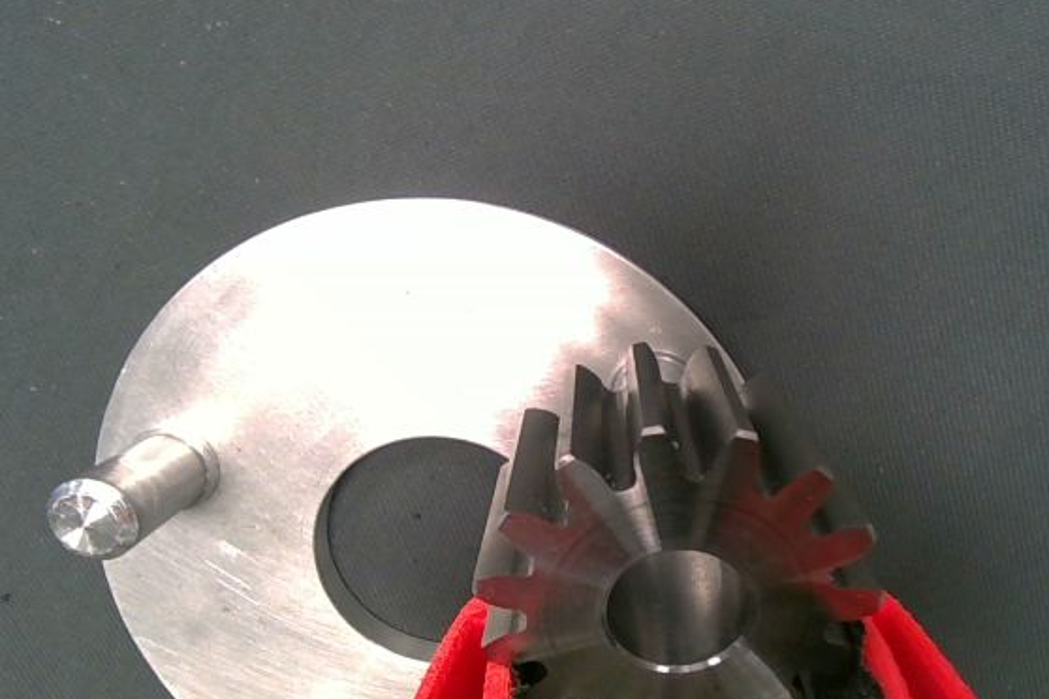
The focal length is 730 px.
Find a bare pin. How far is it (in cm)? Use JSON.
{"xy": [130, 493], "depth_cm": 11.8}
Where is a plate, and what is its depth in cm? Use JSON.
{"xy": [375, 318], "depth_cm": 13.3}
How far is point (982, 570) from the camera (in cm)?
15.6
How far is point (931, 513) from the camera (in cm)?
15.2
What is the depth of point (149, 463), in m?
0.127
